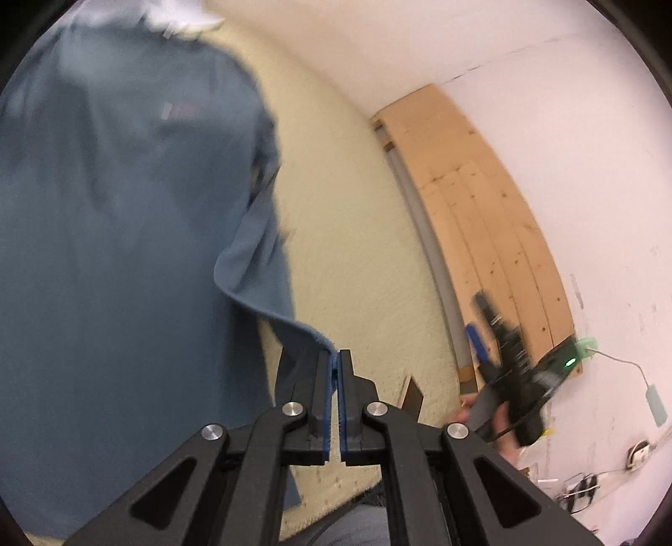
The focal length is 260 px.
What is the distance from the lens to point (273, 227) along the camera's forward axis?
1.084 feet

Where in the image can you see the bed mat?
(360, 235)

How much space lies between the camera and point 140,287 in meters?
0.196

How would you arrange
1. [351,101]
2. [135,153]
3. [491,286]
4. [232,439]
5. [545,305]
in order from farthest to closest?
[351,101], [491,286], [545,305], [135,153], [232,439]

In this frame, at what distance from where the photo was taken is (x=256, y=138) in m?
0.307

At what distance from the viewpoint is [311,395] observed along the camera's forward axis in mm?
93

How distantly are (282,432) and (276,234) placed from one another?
298 mm

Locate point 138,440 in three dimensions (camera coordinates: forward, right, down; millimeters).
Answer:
(144, -160, 125)

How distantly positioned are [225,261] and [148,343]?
0.380ft

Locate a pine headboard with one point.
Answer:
(483,210)

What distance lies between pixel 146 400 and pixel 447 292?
94.2 cm

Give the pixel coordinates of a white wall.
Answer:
(567,147)

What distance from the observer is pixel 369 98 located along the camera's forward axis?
112.2 centimetres

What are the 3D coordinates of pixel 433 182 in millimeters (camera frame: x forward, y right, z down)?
(956, 426, -451)

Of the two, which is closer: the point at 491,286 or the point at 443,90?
the point at 491,286

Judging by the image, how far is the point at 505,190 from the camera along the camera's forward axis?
2.447 ft

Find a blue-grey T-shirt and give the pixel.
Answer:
(125, 252)

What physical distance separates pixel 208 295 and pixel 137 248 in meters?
0.093

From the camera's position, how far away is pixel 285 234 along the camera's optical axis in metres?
0.380

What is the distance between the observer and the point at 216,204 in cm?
28.1

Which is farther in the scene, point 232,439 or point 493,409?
point 493,409
